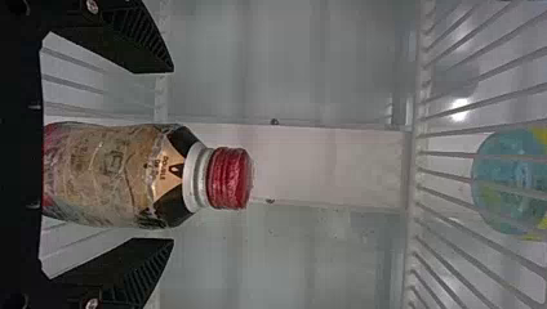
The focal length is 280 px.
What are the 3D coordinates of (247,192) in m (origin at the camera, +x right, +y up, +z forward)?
(-0.018, -0.023, 0.167)

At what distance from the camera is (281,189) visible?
31.4 cm

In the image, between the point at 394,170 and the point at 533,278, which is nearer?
the point at 533,278

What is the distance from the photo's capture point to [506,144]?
0.515ft

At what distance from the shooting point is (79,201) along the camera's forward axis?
0.508ft

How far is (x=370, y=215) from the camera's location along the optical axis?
0.315 metres

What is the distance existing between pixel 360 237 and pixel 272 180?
11.8cm

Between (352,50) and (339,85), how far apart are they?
41 mm

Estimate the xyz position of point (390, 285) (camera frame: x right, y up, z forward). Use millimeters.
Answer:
(126, -149, 313)

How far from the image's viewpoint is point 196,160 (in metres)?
0.156

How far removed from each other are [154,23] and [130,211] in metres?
0.102

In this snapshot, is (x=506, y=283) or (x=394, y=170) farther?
(x=394, y=170)

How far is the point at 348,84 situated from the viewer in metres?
0.313

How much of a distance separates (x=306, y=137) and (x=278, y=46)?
111mm

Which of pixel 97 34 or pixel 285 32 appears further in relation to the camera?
pixel 285 32

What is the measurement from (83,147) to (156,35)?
75 mm

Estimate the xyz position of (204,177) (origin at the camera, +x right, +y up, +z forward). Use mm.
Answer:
(-40, -13, 154)

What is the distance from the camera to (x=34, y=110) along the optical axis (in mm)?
84

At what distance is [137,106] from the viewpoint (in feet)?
1.014

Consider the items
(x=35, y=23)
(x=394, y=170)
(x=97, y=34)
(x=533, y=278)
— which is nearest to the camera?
(x=35, y=23)

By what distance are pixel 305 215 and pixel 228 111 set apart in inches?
5.97

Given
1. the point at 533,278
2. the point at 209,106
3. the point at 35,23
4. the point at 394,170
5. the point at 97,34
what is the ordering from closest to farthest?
the point at 35,23 < the point at 97,34 < the point at 533,278 < the point at 394,170 < the point at 209,106

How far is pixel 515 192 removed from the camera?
0.143 meters
